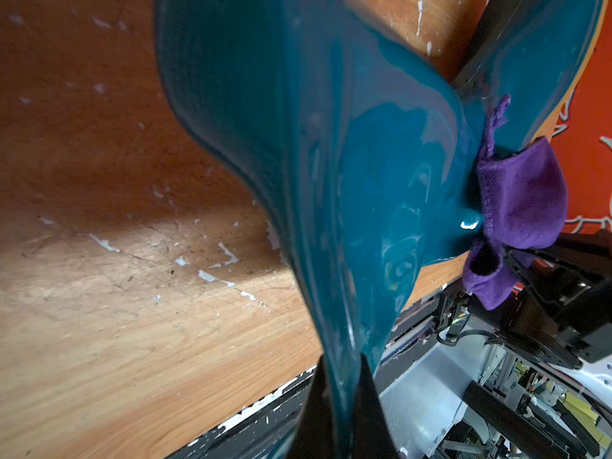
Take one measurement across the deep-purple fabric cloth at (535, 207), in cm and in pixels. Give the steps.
True span: about 6.5 cm
Edge pixels: (481, 200), (566, 211)
Apparent span = sqrt((566 - 481)^2 + (211 - 200)^2) = 86 px
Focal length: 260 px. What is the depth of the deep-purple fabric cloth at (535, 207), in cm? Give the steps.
Depth = focal length * true span / apparent span = 260 * 6.5 / 86 = 19.7 cm
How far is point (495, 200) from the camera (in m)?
0.20
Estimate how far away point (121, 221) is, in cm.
11.2
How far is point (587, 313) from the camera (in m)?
0.22
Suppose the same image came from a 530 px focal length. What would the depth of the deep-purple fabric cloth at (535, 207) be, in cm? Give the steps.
Depth = focal length * true span / apparent span = 530 * 6.5 / 86 = 40.1 cm
